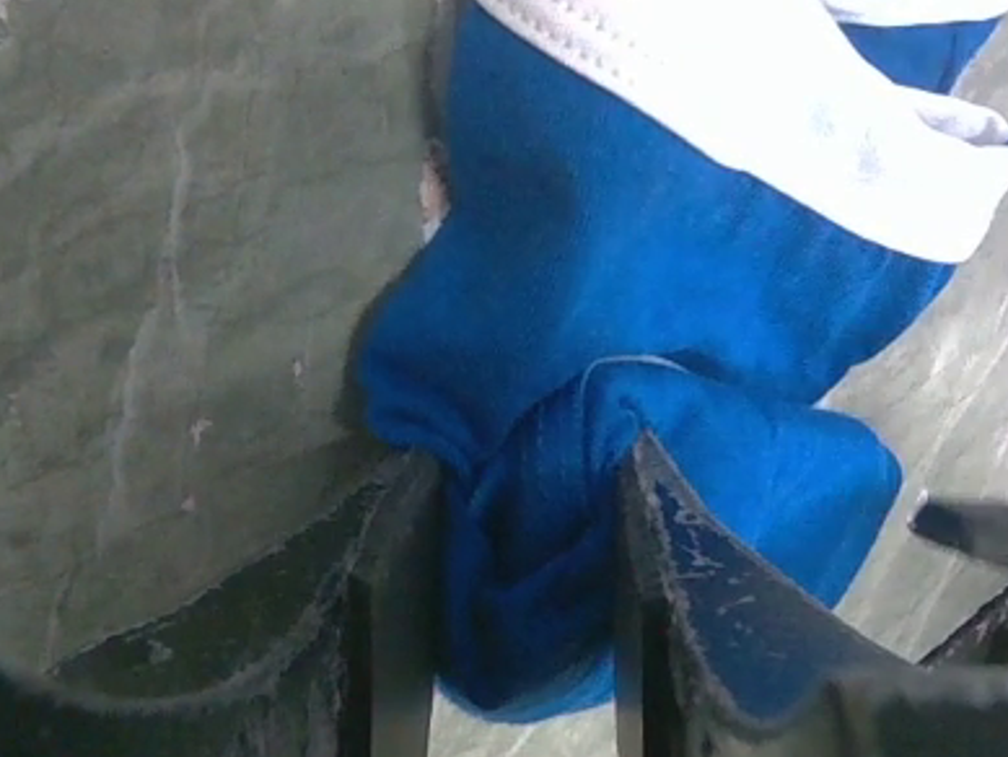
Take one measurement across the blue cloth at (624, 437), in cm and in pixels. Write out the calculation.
True size ≈ 7.3 cm
Opposite edges: (542, 716), (707, 159)
Apparent size = √((707 − 542)² + (716 − 159)²) = 581 px
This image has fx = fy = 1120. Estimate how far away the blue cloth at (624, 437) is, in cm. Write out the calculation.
Depth = focal length × true size / apparent size = 1120 × 7.3 / 581 = 14.1 cm
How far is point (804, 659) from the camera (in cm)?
7.4
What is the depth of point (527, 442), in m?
0.135
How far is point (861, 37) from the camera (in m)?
0.157
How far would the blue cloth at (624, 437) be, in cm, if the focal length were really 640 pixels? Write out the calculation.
Depth = focal length × true size / apparent size = 640 × 7.3 / 581 = 8.0 cm
